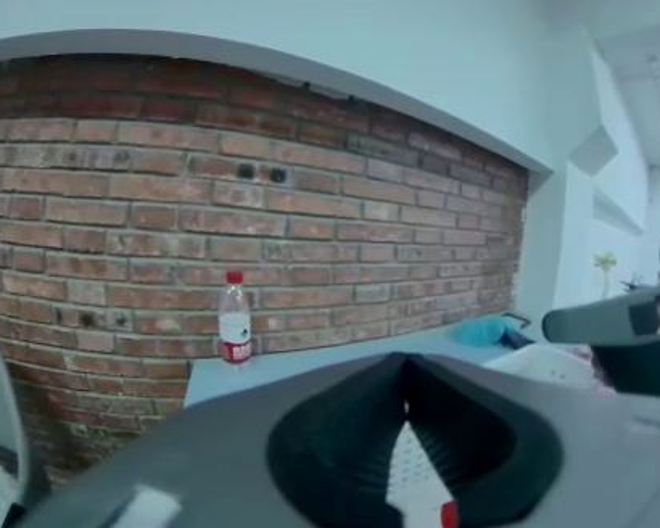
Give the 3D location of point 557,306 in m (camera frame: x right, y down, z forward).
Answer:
(0.984, 0.228, 0.777)

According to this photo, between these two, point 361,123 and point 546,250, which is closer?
point 361,123

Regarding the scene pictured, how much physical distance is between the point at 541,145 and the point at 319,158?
87.7cm

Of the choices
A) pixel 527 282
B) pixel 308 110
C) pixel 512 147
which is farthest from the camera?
pixel 527 282

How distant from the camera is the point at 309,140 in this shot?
1.839 feet

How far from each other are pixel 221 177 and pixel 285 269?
0.256 m

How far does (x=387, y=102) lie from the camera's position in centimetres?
51.6

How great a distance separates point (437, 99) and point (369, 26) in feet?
0.796

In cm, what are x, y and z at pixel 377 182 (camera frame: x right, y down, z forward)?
(12.4, -22.3, 63.4)

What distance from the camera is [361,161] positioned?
0.607 meters

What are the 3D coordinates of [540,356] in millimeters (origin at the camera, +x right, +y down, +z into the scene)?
(259, 132, 232)

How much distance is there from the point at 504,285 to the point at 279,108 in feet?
3.555

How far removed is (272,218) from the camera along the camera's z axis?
1.894 ft

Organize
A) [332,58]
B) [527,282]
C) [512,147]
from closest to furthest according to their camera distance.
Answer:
[332,58] < [512,147] < [527,282]

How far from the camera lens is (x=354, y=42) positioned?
40.4 centimetres

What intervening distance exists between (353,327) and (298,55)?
2.208 ft

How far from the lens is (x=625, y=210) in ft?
3.949

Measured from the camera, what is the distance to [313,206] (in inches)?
23.58

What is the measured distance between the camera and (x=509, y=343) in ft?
2.005

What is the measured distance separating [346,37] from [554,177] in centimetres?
99.7

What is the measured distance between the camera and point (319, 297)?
2.129 ft

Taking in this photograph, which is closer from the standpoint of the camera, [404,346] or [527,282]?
[404,346]

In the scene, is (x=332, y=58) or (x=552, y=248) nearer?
(x=332, y=58)
